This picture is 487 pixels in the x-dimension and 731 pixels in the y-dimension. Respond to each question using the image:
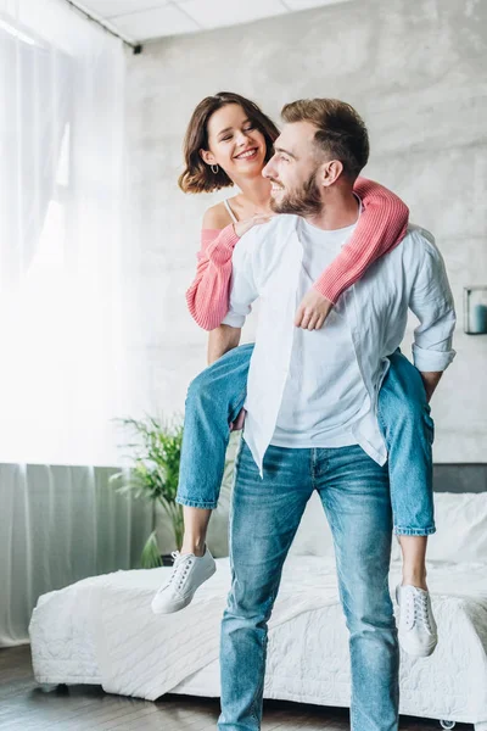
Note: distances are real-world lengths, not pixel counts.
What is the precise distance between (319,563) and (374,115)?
103 inches

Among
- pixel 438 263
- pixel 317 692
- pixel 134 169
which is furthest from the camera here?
pixel 134 169

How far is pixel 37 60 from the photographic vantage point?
18.0ft

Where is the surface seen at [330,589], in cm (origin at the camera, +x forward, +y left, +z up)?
(371, -33, -84)

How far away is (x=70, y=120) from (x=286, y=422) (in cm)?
397

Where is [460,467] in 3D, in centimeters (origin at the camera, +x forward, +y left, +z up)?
(526, -115, -54)

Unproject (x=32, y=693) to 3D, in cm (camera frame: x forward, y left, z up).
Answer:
(399, 85, -132)

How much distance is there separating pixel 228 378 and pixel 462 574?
214cm

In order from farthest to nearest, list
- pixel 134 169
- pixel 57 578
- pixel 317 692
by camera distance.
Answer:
pixel 134 169 → pixel 57 578 → pixel 317 692

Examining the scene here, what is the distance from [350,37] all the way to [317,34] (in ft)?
0.70

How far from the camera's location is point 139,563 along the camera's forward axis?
20.0 ft

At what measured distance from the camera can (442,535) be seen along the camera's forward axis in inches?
185

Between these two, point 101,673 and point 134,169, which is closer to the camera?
point 101,673

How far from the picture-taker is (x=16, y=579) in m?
5.11

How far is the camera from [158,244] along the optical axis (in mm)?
6254

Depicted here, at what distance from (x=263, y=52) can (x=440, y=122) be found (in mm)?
1240

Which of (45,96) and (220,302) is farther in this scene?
(45,96)

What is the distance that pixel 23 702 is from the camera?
3.85 m

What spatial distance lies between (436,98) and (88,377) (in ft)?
8.38

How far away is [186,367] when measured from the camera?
6.09 m

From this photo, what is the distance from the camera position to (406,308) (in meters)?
2.33

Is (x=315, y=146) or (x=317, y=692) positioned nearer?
(x=315, y=146)

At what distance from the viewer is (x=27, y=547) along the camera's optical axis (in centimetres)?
515
